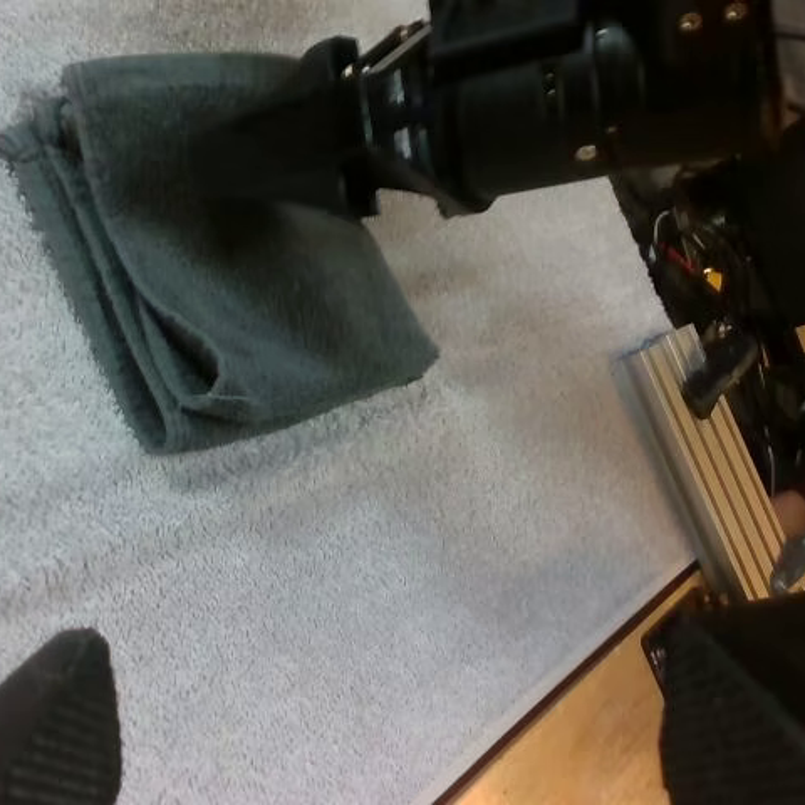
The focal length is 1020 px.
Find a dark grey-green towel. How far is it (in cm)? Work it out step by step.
Location: (238, 319)
Opposite edges: (125, 57), (297, 419)
Size in pixels = √((297 − 125)² + (419 − 57)²) = 401 px
True size ≈ 14.8 cm
Depth = focal length × true size ÷ size in pixels = 1020 × 14.8 ÷ 401 = 37.6 cm
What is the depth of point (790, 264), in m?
1.418
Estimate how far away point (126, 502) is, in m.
0.349
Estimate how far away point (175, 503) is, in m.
0.363
